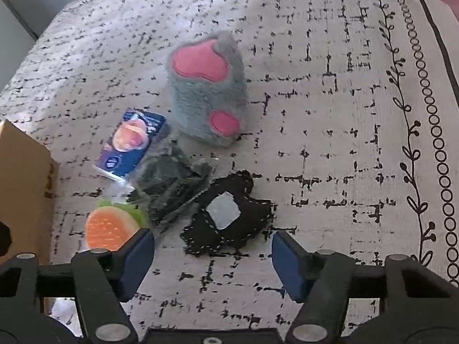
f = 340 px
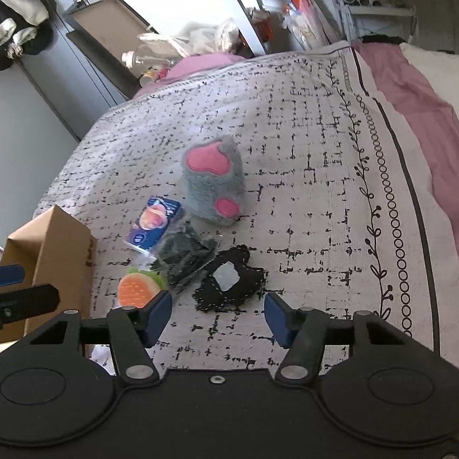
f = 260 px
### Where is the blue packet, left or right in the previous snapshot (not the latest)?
Left

